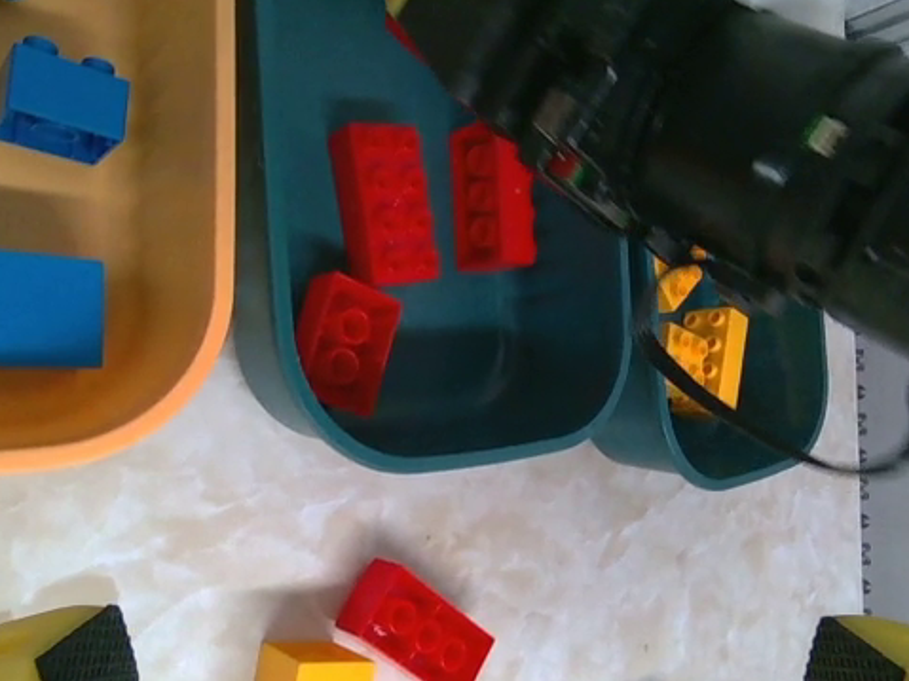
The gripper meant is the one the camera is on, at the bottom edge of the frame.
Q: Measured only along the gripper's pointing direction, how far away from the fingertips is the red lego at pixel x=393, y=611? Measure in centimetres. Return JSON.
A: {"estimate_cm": 15.4}
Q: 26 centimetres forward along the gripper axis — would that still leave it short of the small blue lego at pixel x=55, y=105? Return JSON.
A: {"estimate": false}
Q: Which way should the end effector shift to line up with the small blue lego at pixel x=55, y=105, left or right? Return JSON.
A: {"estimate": "left"}
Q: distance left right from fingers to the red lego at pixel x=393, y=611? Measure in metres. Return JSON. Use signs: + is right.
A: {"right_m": -0.030}
